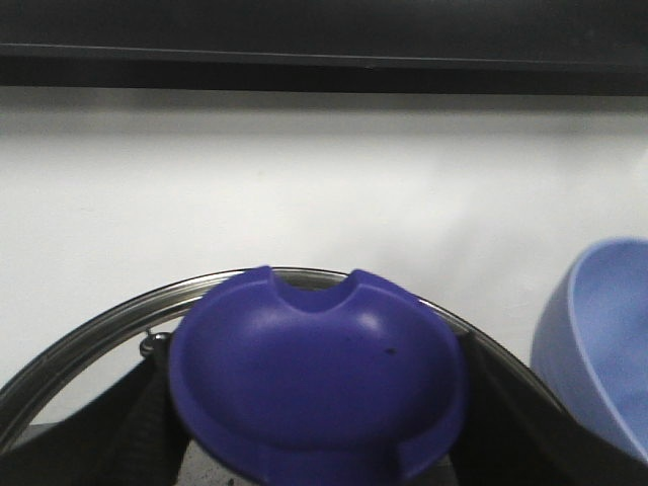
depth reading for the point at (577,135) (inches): 17.4
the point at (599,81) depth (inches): 13.9
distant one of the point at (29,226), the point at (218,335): point at (29,226)
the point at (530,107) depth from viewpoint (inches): 16.6
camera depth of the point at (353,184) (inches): 16.3
